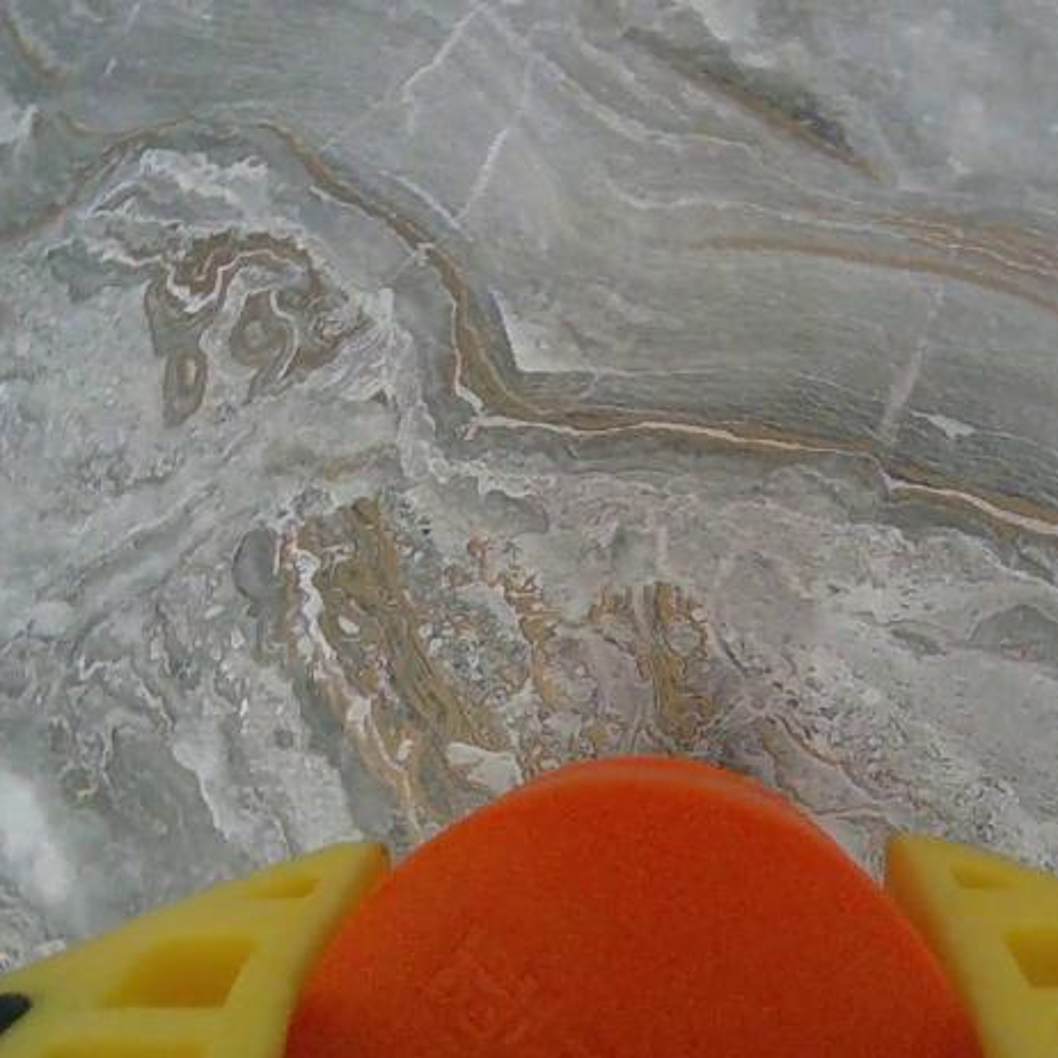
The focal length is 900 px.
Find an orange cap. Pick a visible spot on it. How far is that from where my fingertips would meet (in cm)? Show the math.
Where the fingertips would meet: pixel (629, 889), depth ≈ 9.3 cm
Orange cap: pixel (633, 928), depth ≈ 6.2 cm
Forward = object depth − fingertip depth = 6.2 − 9.3 = -3.1 cm
Right of the fingertips ≈ 0.0 cm
Down from the fingertips ≈ -0.9 cm
Distance = √(forward² + right² + down²) = √((-3.1)² + 0.0² + (-0.9)²) = 3.2 cm
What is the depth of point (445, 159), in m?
0.208
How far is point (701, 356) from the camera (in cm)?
19.0
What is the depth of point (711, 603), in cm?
17.8
